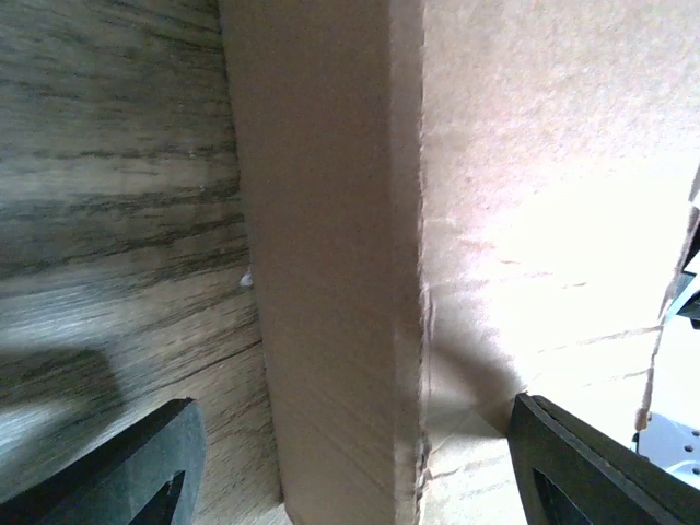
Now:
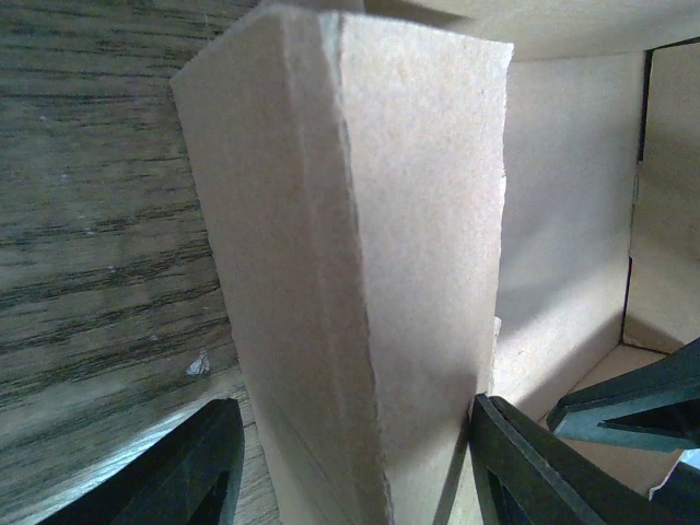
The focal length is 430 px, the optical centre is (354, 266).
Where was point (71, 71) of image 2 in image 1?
[191, 21]
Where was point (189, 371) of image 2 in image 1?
[241, 282]
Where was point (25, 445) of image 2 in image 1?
[138, 333]
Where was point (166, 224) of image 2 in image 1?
[236, 156]
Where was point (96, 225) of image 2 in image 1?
[196, 149]
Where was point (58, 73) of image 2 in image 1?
[183, 21]
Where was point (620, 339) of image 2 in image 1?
hidden
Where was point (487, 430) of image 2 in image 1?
on the gripper
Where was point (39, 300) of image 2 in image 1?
[157, 205]
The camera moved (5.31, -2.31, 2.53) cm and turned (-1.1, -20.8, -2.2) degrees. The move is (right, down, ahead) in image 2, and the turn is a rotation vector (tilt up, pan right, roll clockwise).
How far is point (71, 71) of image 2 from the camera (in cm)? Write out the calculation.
Match in image 1: (191, 21)
Lens distortion: small
Corrected for the turn = (191, 21) rotated by (1.1, 20.8, 2.2) degrees = (362, 23)
Disparity in x = 362 - 71 = 291 px
Pixels from centre = 362 - 354 = 8 px
Depth = (focal length * move right - pixels from centre * move ahead) / disparity = (430 * 5.31 - 8 * 2.53) / 291 = (2283.3 - 20.24) / 291 = 2263.06 / 291 = 7.8 cm
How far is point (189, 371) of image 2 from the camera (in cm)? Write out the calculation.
Match in image 1: (241, 282)
Lens distortion: small
Corrected for the turn = (241, 282) rotated by (1.1, 20.8, 2.2) degrees = (399, 272)
Disparity in x = 399 - 189 = 210 px
Pixels from centre = 399 - 354 = 45 px
Depth = (focal length * move right - pixels from centre * move ahead) / disparity = (430 * 5.31 - 45 * 2.53) / 210 = (2283.3 - 113.85) / 210 = 2169.45 / 210 = 10.3 cm
